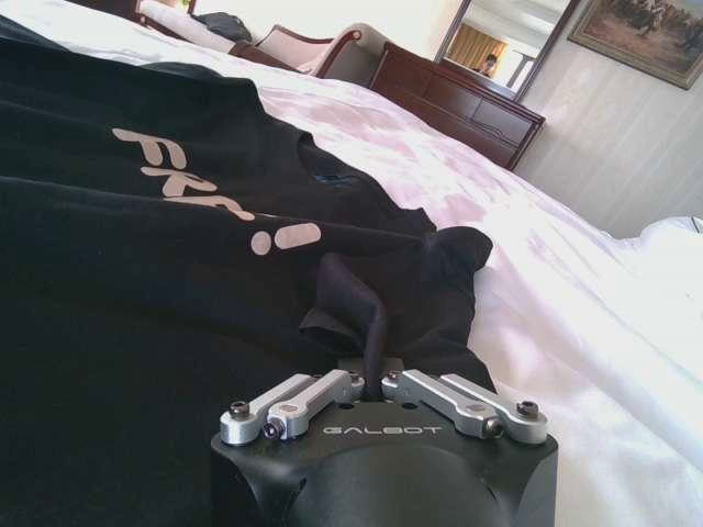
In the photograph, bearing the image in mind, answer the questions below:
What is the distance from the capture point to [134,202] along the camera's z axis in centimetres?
20.7

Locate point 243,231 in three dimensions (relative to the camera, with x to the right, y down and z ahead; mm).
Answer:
(-57, -20, 239)

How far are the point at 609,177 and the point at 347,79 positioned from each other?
1905 mm

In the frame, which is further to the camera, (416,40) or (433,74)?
(416,40)

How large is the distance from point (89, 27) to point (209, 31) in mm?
3143

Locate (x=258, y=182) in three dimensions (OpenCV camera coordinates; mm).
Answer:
(-72, -68, 349)

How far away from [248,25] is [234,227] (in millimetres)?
4116

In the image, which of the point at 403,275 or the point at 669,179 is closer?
the point at 403,275

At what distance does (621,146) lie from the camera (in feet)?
9.255

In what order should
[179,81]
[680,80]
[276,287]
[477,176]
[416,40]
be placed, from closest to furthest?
[276,287]
[179,81]
[477,176]
[680,80]
[416,40]

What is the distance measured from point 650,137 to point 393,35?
191.4cm

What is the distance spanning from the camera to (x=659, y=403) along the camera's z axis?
300mm

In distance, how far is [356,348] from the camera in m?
0.225

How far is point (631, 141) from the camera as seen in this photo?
279.1 centimetres

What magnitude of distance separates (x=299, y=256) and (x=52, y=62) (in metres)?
0.228

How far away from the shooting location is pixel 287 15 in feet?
11.626

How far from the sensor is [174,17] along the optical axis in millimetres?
3226

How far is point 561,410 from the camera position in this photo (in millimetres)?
242

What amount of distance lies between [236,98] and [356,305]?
299mm

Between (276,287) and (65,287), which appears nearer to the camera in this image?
(65,287)

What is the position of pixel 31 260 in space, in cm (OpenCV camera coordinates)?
(-12.4, -0.2, 16.7)

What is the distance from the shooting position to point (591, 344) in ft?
1.128

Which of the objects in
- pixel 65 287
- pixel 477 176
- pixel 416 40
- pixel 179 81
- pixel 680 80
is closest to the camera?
pixel 65 287
